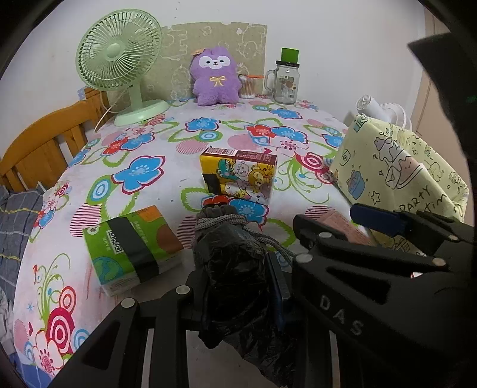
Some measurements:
How long is the cartoon tissue pack at (232, 173) in reality? 7.2 centimeters.
Give me the depth of the purple plush. 39.5 centimeters.
Let me know the depth of the cartoon tissue pack at (232, 173). 17.4 centimeters.
